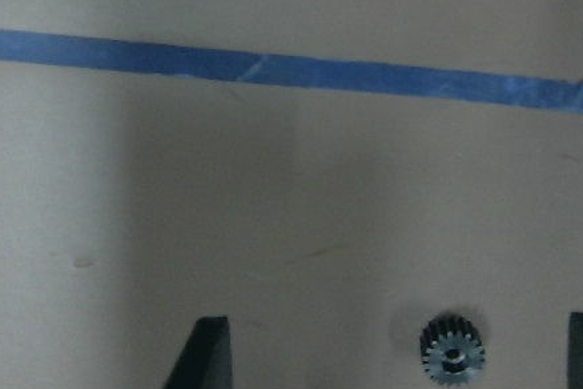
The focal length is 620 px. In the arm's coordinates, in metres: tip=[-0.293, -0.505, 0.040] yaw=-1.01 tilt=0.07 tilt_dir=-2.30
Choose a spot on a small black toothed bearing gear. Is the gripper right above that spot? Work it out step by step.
Small black toothed bearing gear: at (453, 348)
Spot straight below the gripper: (382, 250)
Error right in the picture ≈ 0.024 m
Error up in the picture ≈ -0.033 m
Picture right, in the arm's axes = (cos(yaw), sin(yaw)) = (cos(-1.01), sin(-1.01)) = (0.532, -0.847)
Picture up, in the arm's axes = (-sin(yaw), cos(yaw)) = (0.847, 0.532)
Move = error right × picture right + error up × picture up = 0.024 × (0.532, -0.847) + (-0.033) × (0.847, 0.532) = (-0.015, -0.038) m
New position = tip + move = (-0.293, -0.505) + (-0.015, -0.038) = (-0.308, -0.543) m
Length of the move = √((-0.015)² + (-0.038)²) = 0.041 m
Lined up (within 0.02 m)? 0.041 ≥ 0.02, so no
